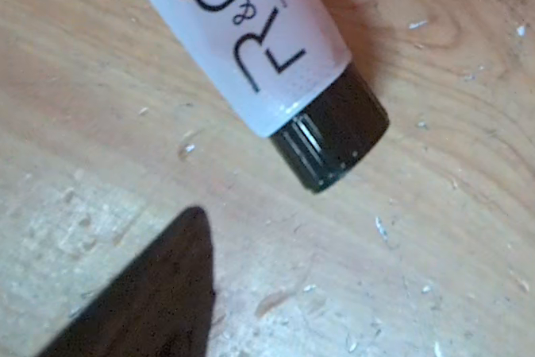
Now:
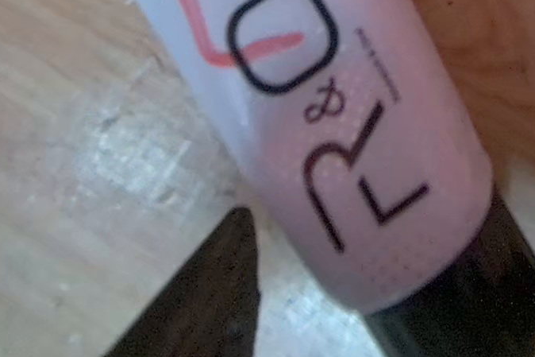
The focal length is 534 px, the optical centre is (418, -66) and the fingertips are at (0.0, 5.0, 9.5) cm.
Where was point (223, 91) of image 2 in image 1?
[183, 12]
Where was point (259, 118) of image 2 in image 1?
[206, 25]
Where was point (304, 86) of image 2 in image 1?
[232, 4]
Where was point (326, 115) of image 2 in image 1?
[245, 19]
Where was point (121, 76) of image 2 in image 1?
[112, 33]
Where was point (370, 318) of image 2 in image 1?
[275, 136]
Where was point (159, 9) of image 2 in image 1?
out of view
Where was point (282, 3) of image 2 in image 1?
out of view
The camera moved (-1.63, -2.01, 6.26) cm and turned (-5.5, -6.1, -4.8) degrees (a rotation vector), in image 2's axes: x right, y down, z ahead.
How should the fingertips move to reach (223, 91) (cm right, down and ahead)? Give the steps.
Match in image 1: (183, 12)
Lens distortion: small
Without the rotation = (183, 12) rotated by (5.5, 6.1, 4.8) degrees = (246, -58)
Shift in y = -58 - 91 = -149 px
Pixels from centre = -58 - (-66) = 8 px
Depth = (focal length × move down - pixels from centre × move ahead) / shift = (534 × (-2.01) - 8 × 6.26) / (-149) = (-1073.34 - 50.08) / (-149) = -1123.42 / (-149) = 7.5 cm
Right of the camera = (x - centre x) × depth / focal length = (223 - 418) × 7.5 / 534 = -2.7 cm
Down from the camera = (y - centre y) × depth / focal length = (91 - (-66)) × 7.5 / 534 = 2.2 cm
From the fingertips = (right, down, depth) - fingertips = (-2.7, 2.2, 7.5) - (0.0, 5.0, 9.5) = (-2.7, -2.8, -2.0) cm
Between the fingers? no
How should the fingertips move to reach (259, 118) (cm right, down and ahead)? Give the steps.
Match in image 1: (206, 25)
Lens distortion: small
Without the rotation = (206, 25) rotated by (5.5, 6.1, 4.8) degrees = (267, -44)
Shift in y = -44 - 118 = -162 px
Pixels from centre = -44 - (-66) = 22 px
Depth = (focal length × move down - pixels from centre × move ahead) / shift = (534 × (-2.01) - 22 × 6.26) / (-162) = (-1073.34 - 137.72) / (-162) = -1211.06 / (-162) = 7.5 cm
Right of the camera ≈ -2.2 cm
Down from the camera ≈ 2.4 cm
From the fingertips = (right, down, depth) - fingertips = (-2.2, 2.4, 7.5) - (0.0, 5.0, 9.5) = (-2.2, -2.6, -2.0) cm
Between the fingers? no
